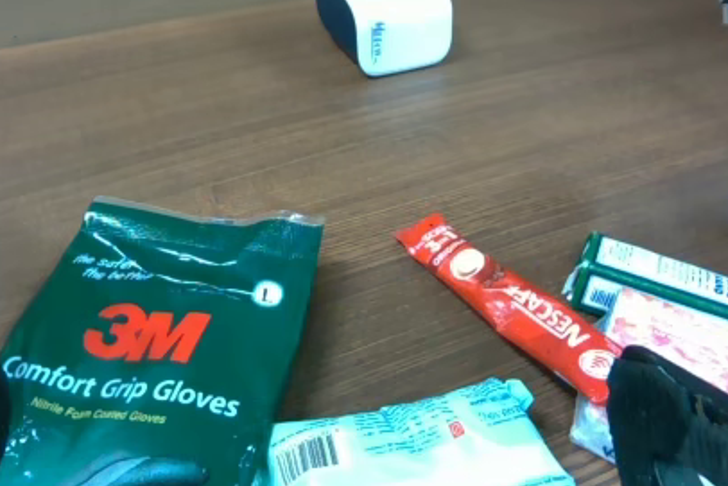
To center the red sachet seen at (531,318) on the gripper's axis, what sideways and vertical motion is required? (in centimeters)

Right by 10.0 cm, down by 10.2 cm

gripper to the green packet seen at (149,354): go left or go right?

Left

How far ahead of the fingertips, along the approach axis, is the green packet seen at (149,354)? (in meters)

About 0.123 m

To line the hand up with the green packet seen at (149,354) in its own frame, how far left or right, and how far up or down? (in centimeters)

Left by 7.1 cm, down by 11.1 cm

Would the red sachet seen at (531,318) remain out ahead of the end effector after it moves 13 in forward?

No

